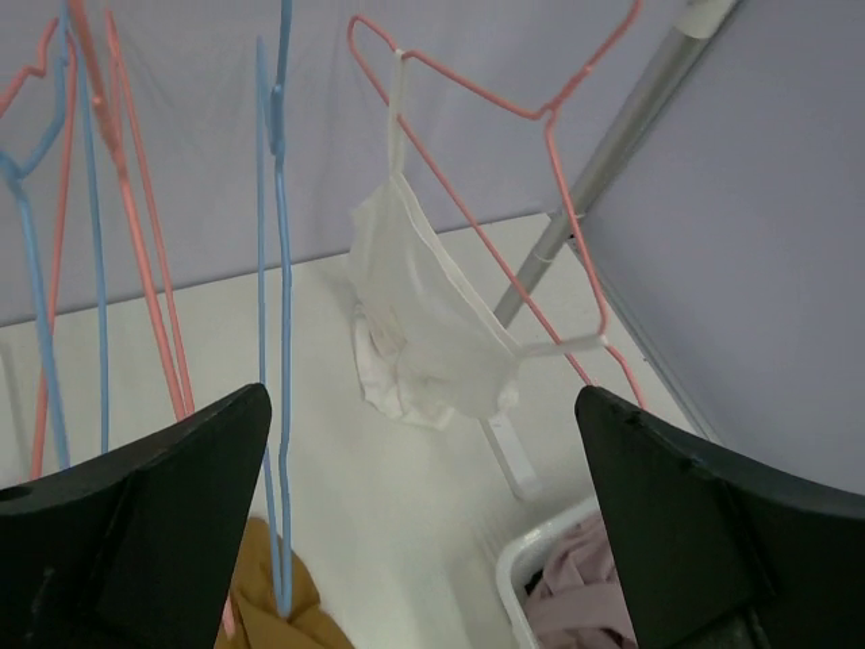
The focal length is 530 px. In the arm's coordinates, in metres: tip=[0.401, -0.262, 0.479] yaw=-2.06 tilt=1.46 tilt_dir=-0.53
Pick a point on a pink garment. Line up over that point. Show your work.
Pink garment: at (575, 609)
Where the gripper would land: (298, 595)
Error right in the image ~ 0.245 m
Error up in the image ~ -0.013 m
Image right, in the arm's axes = (cos(yaw), sin(yaw)) = (cos(-2.06), sin(-2.06)) = (-0.470, -0.883)
Image up, in the arm's axes = (-sin(yaw), cos(yaw)) = (0.883, -0.470)
Move = error right * image right + error up * image up = 0.245 * (-0.470, -0.883) + (-0.013) * (0.883, -0.470) = (-0.127, -0.210) m
Goal = tip + move = (0.401, -0.262) + (-0.127, -0.210) = (0.274, -0.472) m
Length of the move = sqrt((-0.127)**2 + (-0.210)**2) = 0.245 m
Lined up before moving (within 0.02 m)? 0.245 >= 0.02, so no
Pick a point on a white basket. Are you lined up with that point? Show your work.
White basket: at (523, 557)
Where the gripper would land: (298, 595)
Error right in the image ~ 0.204 m
Error up in the image ~ 0.032 m
Image right, in the arm's axes = (cos(yaw), sin(yaw)) = (cos(-2.06), sin(-2.06)) = (-0.470, -0.883)
Image up, in the arm's axes = (-sin(yaw), cos(yaw)) = (0.883, -0.470)
Move = error right * image right + error up * image up = 0.204 * (-0.470, -0.883) + 0.032 * (0.883, -0.470) = (-0.068, -0.195) m
Goal = tip + move = (0.401, -0.262) + (-0.068, -0.195) = (0.333, -0.457) m
Length of the move = sqrt((-0.068)**2 + (-0.195)**2) = 0.207 m
Lined up (within 0.02 m)? 0.207 >= 0.02, so no
